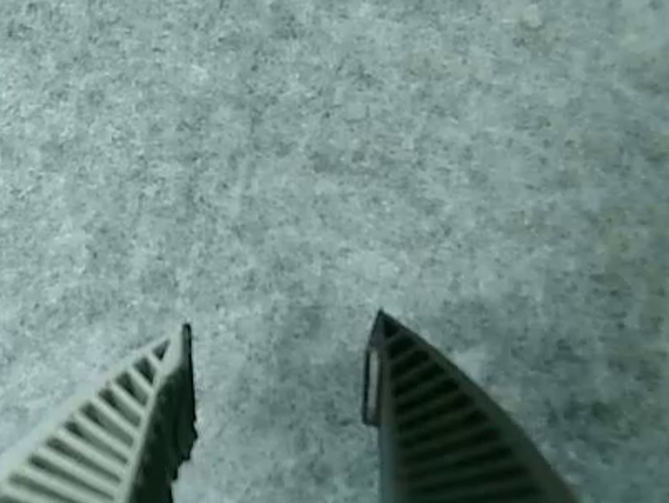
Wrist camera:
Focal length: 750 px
1. Q: distance between the spot at pixel (208, 137) and the spot at pixel (588, 172) in centimeters? Roughly is fine. Number only.
7
2. Please report the distance between the lens and the spot at pixel (208, 137). In centimeters, please. Roughly is fine. Number only.
15
3. Estimate the distance from the camera to the spot at pixel (516, 27). In centimeters, please. Roughly is fine. Number only.
15
